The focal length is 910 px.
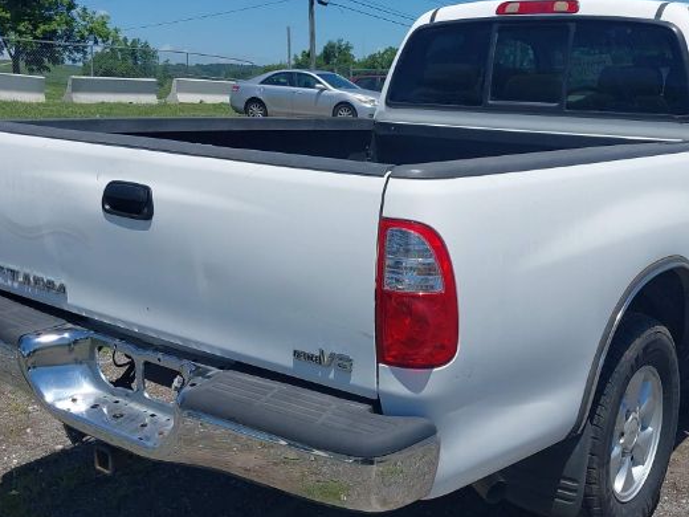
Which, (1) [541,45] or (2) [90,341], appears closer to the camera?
(2) [90,341]

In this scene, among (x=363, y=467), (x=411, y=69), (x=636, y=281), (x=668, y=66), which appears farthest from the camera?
(x=411, y=69)

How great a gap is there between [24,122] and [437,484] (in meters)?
2.21

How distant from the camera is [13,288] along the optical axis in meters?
3.50

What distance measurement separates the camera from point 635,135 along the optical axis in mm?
4273

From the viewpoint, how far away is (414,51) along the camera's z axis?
5.18m

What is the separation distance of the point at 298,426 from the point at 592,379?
1.07m

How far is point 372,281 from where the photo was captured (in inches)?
95.0

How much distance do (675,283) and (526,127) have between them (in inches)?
52.8

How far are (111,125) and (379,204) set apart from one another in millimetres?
2179

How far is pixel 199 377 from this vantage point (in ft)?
9.20

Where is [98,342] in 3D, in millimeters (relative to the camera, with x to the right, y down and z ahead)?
(-828, 285, 3162)

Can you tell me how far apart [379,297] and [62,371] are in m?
1.31

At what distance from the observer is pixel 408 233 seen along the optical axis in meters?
2.35

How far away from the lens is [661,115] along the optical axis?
4.22 meters

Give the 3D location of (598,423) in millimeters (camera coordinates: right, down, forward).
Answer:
(865, 563, 3038)

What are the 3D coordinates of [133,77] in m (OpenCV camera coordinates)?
(-7.24, -6.24, 31.96)

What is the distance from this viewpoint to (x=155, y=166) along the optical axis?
289 cm

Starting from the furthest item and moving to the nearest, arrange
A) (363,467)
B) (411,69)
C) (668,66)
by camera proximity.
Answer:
(411,69), (668,66), (363,467)

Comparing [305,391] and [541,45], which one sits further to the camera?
[541,45]

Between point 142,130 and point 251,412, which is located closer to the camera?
point 251,412

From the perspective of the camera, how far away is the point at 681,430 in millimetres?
4526

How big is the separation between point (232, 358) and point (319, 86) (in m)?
21.3
